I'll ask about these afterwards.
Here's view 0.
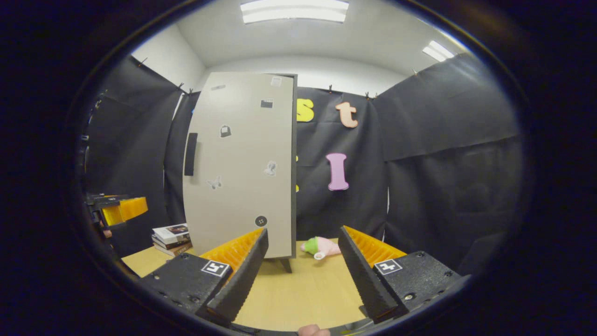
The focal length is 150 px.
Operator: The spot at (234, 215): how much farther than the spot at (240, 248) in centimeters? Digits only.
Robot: 31.5
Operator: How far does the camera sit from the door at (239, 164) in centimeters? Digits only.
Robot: 43.7
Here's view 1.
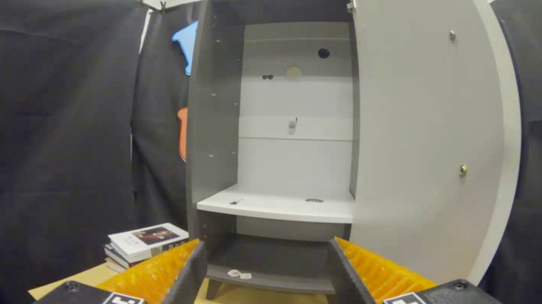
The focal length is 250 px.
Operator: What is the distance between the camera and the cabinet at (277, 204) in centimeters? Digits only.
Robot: 51.9
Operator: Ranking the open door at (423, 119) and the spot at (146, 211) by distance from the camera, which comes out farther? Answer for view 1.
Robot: spot at (146, 211)
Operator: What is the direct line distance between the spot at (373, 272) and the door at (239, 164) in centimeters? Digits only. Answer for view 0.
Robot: 44.9
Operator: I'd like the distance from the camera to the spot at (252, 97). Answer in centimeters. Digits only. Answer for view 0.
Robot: 45.9
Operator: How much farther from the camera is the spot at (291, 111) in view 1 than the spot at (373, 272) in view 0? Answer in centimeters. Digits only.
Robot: 63.0
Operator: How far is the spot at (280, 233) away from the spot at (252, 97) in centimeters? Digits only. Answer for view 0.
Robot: 53.7
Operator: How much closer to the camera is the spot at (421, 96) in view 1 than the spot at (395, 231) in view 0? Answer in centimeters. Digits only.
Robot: 72.9
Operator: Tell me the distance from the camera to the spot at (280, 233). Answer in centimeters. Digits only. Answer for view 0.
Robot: 43.9
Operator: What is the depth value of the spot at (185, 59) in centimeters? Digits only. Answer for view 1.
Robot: 103.9
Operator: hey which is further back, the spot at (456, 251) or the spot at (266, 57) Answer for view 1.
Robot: spot at (266, 57)
